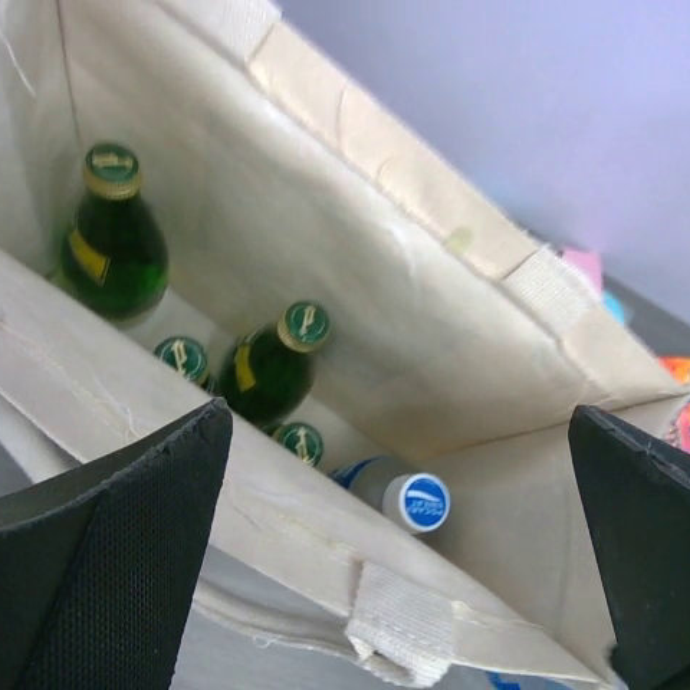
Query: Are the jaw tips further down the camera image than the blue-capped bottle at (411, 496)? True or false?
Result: false
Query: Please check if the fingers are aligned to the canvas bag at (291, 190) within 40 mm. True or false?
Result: false
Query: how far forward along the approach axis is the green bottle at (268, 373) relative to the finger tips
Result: 137 mm
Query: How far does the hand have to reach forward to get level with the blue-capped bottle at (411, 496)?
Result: 46 mm
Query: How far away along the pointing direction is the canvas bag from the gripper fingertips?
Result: 155 mm
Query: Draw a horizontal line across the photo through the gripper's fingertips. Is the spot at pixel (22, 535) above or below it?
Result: below
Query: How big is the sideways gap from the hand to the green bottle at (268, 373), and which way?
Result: 91 mm to the left
